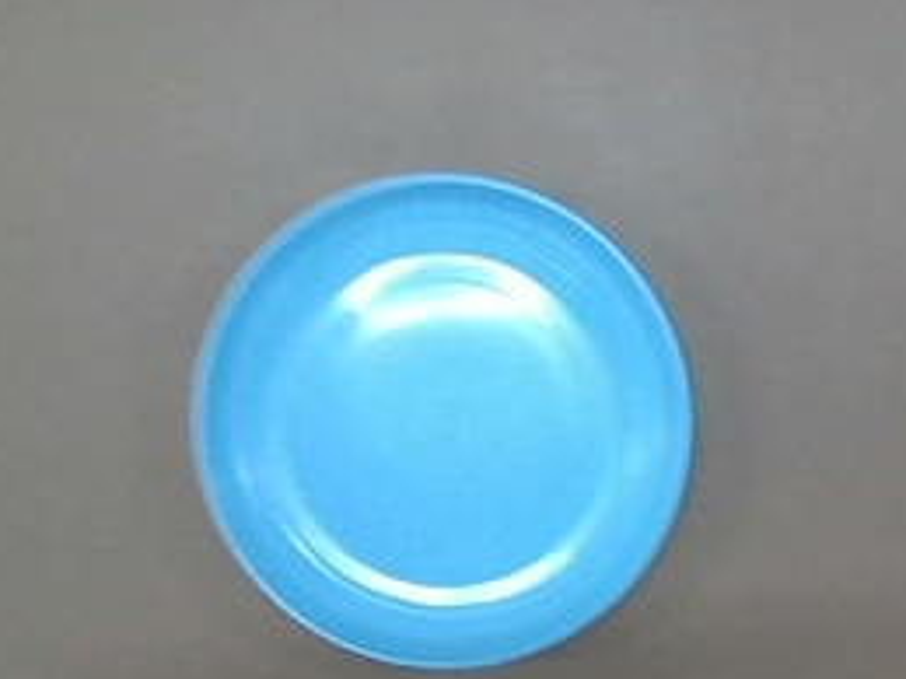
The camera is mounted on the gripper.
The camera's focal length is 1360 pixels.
Would the blue plate located at (442, 425) make it through a 0.15 m-wide passage?
=> No
Camera distance of the blue plate located at (442, 425)? Reply in plain English.
=> Somewhere near 0.560 m.
